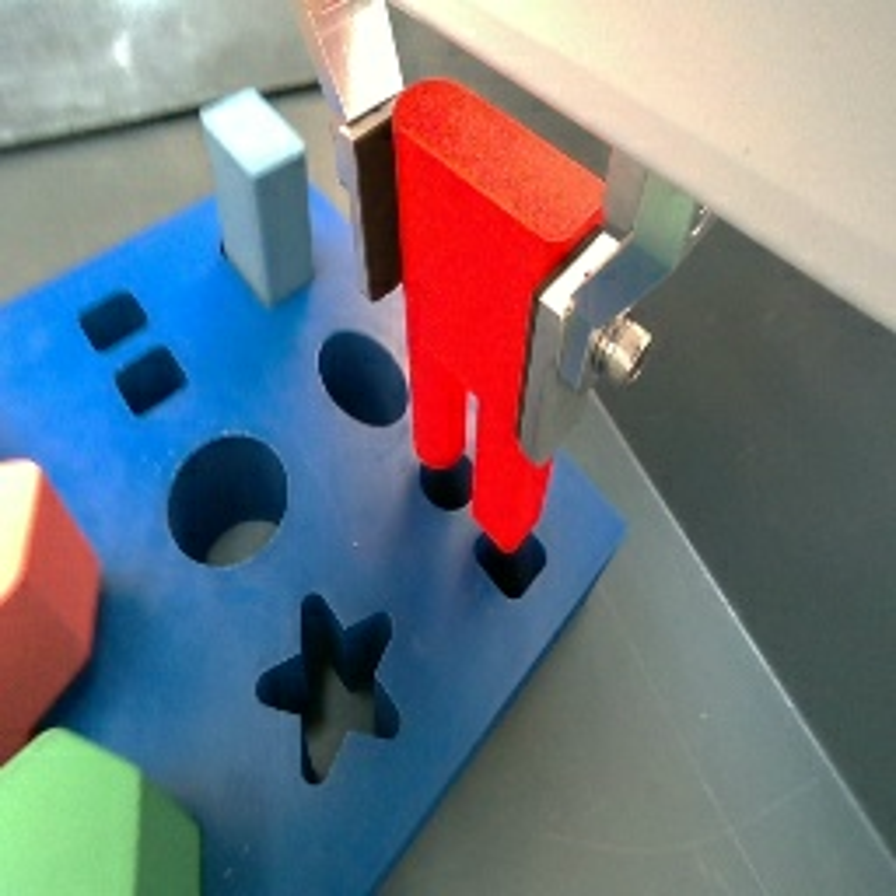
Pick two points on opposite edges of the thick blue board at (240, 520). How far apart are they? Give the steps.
Actual size ≈ 23.0 cm
Edge pixels: (29, 296), (468, 762)
Size in the image = √((468 - 29)² + (762 - 296)²) = 640 px
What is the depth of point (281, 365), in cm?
23.1
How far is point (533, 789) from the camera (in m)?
0.214
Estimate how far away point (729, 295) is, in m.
0.245
